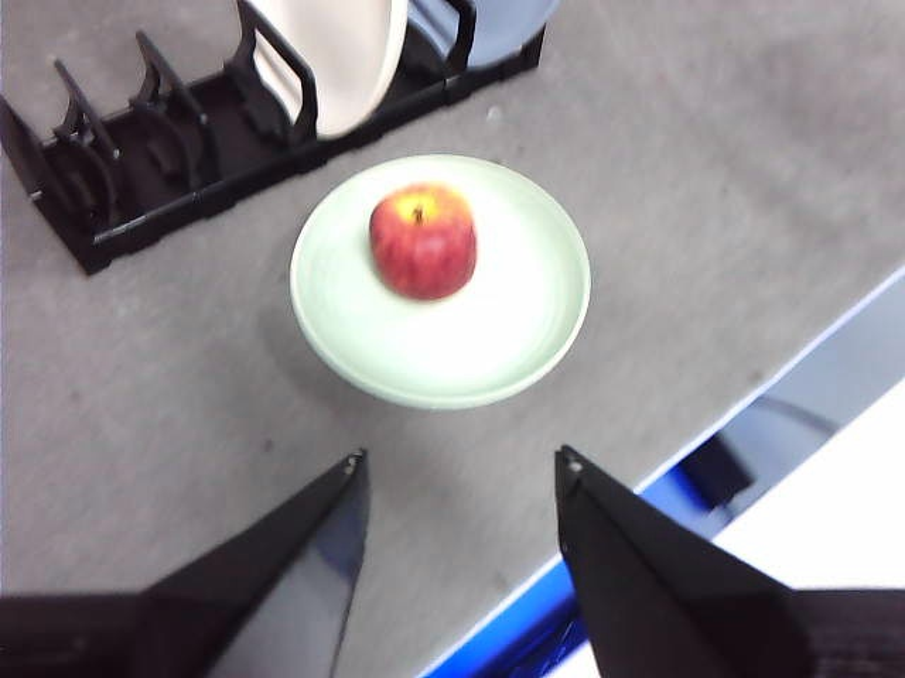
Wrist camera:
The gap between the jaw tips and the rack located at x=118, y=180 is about 43 cm.
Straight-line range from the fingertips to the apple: 28 cm.
